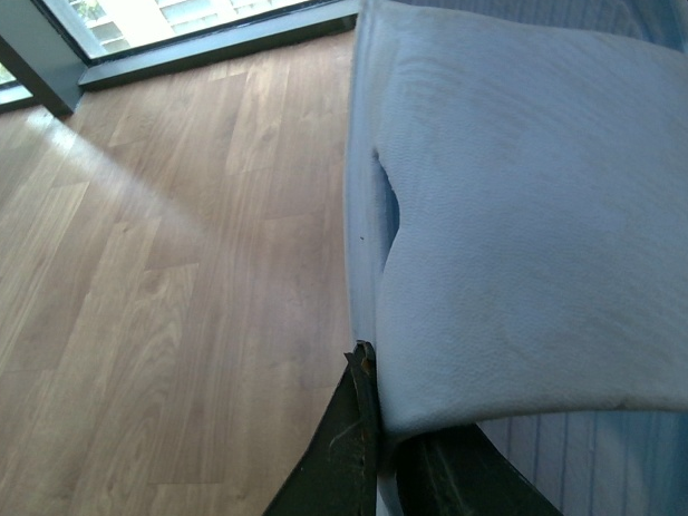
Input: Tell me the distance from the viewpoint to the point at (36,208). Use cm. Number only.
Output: 92.9
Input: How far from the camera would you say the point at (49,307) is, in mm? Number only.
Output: 757
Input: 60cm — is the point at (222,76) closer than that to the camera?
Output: No
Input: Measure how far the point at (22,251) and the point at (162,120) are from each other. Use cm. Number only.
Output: 39.0
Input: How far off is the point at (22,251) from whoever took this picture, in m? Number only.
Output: 0.860
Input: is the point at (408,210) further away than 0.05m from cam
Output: Yes
